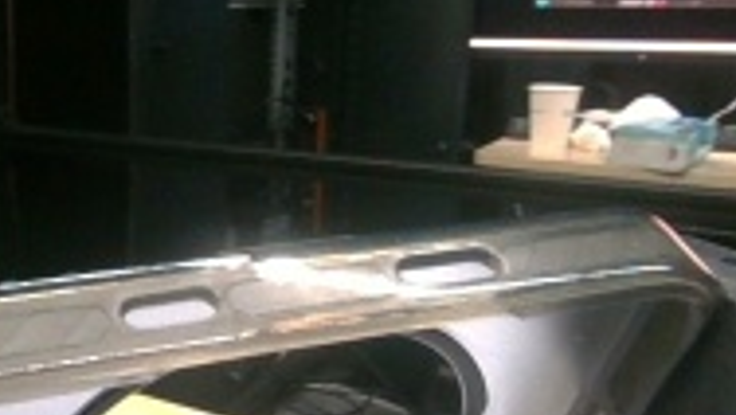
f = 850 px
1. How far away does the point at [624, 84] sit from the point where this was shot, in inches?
65.1 in
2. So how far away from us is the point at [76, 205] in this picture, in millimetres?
1562 mm
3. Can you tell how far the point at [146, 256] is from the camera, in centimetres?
160.7 cm
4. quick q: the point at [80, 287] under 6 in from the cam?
Yes
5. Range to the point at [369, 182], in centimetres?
122.2 cm
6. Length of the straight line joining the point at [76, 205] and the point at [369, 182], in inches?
25.7 in
